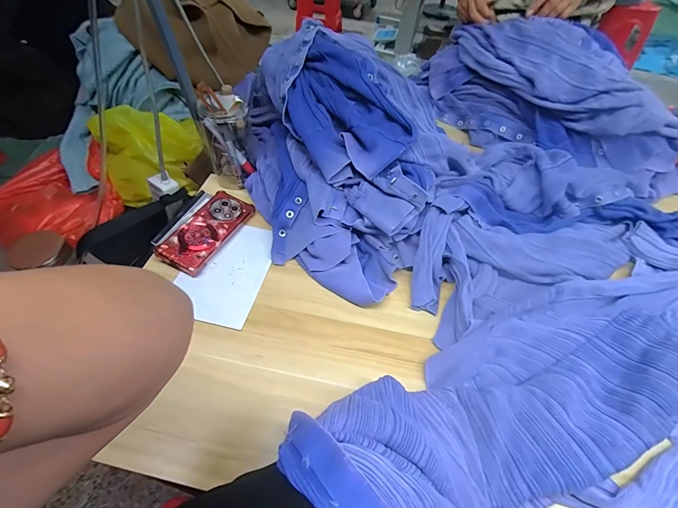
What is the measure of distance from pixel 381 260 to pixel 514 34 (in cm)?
61.9

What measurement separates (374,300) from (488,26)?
72.6cm

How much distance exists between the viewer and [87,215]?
0.724 m

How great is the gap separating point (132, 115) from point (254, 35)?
41.8cm

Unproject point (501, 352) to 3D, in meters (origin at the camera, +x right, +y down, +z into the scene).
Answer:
(0.207, 0.126, 0.437)

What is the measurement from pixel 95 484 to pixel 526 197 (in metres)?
1.254

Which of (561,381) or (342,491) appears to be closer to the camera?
(342,491)

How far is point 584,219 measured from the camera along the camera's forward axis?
23.40 inches

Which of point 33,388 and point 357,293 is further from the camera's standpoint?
point 357,293

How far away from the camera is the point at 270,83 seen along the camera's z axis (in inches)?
25.17

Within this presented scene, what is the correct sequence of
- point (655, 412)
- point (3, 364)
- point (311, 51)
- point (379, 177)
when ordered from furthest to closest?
point (311, 51) → point (379, 177) → point (655, 412) → point (3, 364)

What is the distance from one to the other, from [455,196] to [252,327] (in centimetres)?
37.6

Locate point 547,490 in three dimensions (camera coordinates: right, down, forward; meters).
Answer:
(0.211, 0.239, 0.346)

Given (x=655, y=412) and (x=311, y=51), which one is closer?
(x=655, y=412)

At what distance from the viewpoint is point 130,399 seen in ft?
0.582

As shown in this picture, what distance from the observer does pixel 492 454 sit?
35.8 cm

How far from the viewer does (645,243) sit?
0.577 meters

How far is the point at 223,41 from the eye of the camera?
0.811 meters

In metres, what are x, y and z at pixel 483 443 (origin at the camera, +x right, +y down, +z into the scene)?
(0.153, 0.201, 0.363)

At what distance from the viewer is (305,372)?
0.443 metres

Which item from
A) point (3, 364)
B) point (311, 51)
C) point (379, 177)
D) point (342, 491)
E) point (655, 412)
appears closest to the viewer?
point (3, 364)

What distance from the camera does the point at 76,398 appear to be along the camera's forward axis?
136mm

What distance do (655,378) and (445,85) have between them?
2.354 feet
